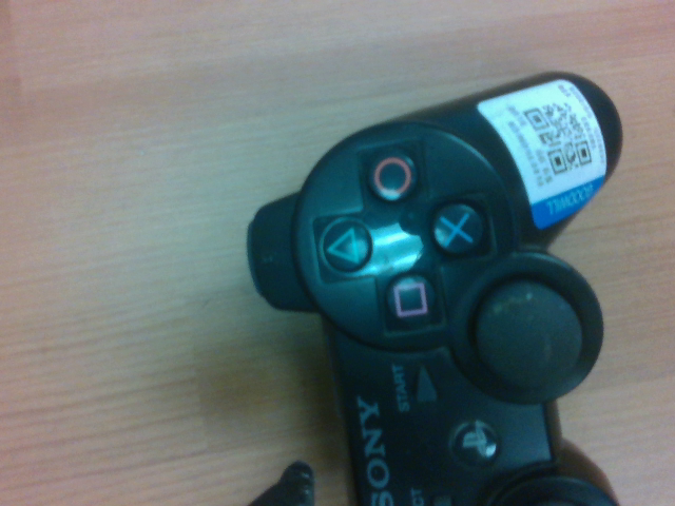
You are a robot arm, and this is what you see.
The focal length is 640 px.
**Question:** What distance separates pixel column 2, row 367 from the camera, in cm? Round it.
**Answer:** 16 cm

